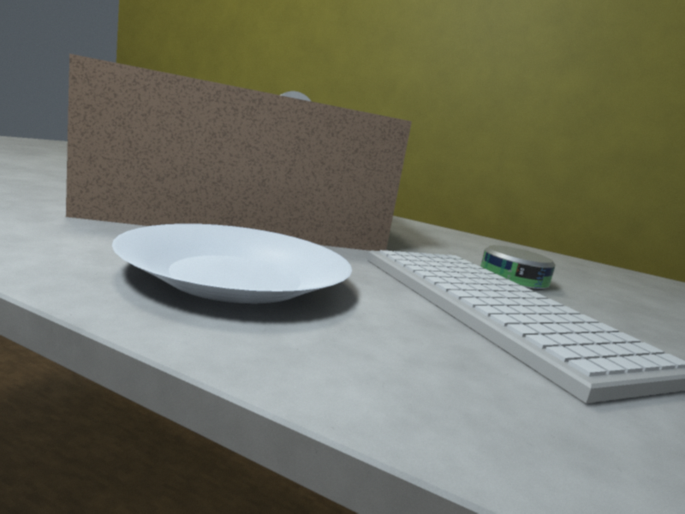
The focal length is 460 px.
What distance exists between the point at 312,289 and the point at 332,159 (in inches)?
10.50

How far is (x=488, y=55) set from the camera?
39.10 inches

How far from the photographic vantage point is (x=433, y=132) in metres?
1.066

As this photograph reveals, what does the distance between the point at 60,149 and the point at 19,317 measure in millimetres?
1006

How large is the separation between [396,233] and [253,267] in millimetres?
384

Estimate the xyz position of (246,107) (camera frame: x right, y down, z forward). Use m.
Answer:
(-0.109, -0.170, 0.516)

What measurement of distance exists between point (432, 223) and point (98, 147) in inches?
30.54

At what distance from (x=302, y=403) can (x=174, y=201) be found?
37.0cm

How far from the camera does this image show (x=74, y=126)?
1.580 ft

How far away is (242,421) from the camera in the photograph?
0.732 ft

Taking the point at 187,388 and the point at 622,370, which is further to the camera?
the point at 622,370

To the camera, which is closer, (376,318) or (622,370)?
(622,370)

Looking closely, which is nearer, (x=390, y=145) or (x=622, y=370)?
(x=622, y=370)

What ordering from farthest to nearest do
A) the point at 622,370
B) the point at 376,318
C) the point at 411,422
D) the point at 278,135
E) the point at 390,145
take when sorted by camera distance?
the point at 390,145, the point at 278,135, the point at 376,318, the point at 622,370, the point at 411,422

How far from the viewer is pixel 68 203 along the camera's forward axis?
500 mm

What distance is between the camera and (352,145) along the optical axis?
55.6 cm

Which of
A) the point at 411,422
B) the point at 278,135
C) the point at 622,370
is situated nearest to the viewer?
the point at 411,422

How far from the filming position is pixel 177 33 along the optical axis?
51.97 inches

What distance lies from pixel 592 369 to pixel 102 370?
0.983ft

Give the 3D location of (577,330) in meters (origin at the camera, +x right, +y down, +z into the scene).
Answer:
(0.189, 0.059, 0.366)

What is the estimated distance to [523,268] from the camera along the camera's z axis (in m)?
0.530

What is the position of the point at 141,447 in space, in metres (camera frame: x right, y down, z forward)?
(-0.615, 0.583, 1.393)

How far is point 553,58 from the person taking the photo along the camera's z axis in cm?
94.4
